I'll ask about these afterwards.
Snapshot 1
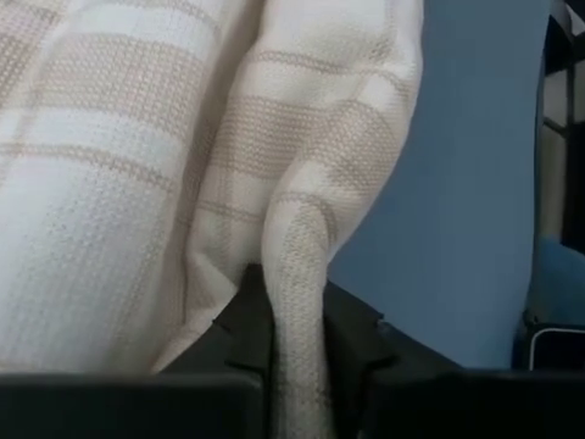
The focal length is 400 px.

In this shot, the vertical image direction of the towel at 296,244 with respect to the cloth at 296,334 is up.
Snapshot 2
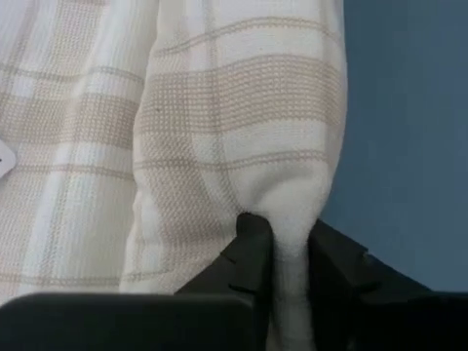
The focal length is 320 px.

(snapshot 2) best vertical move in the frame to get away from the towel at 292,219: down
